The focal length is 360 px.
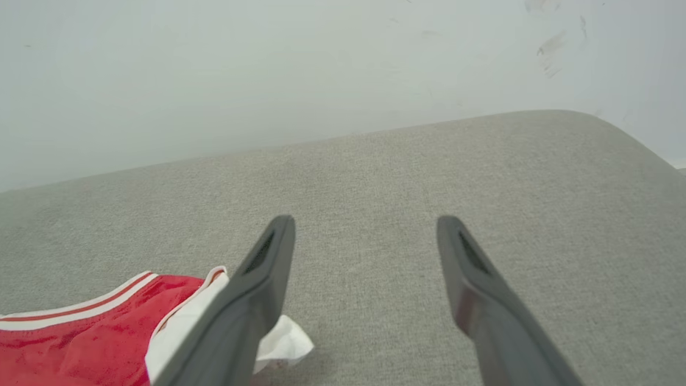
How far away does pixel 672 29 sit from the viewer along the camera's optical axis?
576 millimetres

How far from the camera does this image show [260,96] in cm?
65.4

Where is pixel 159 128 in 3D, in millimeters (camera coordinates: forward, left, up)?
(691, 341, 120)

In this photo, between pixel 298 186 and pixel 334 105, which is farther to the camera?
pixel 334 105

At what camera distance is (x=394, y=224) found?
1.038 feet

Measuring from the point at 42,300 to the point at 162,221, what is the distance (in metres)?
0.118

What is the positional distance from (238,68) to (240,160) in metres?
0.227

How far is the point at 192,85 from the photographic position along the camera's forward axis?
2.112 ft

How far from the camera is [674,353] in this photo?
0.198 meters

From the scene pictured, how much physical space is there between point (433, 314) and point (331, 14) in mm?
502

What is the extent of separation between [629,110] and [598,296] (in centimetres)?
61.6

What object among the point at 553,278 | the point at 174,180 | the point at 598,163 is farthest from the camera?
the point at 174,180

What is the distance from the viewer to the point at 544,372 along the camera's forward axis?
0.205 ft

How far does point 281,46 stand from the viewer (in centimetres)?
60.6

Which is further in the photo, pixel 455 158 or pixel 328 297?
pixel 455 158

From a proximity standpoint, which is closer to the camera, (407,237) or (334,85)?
(407,237)

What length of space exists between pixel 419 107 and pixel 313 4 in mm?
249

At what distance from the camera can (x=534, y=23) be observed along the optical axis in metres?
0.580

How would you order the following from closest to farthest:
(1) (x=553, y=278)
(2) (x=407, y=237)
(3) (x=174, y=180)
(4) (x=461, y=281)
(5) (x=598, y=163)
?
1. (4) (x=461, y=281)
2. (1) (x=553, y=278)
3. (2) (x=407, y=237)
4. (5) (x=598, y=163)
5. (3) (x=174, y=180)

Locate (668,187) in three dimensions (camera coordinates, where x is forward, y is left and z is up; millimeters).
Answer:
(317, -305, 6)

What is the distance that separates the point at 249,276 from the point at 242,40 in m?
0.598

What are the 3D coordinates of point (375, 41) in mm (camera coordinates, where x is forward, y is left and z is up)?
(600, -55, 250)

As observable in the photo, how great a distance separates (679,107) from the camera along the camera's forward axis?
0.658 meters
